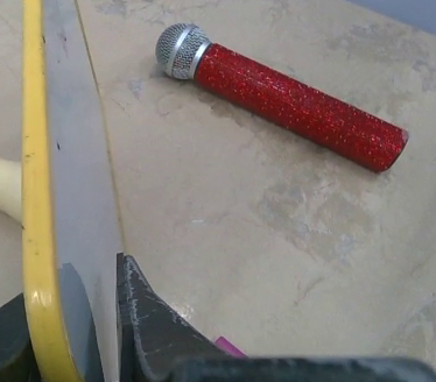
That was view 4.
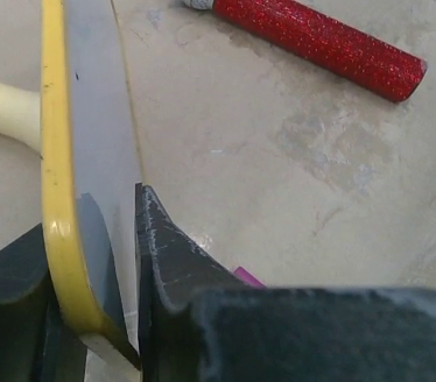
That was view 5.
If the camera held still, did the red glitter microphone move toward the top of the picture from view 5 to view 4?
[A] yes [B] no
B
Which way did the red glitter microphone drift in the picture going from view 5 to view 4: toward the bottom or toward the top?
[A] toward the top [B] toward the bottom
B
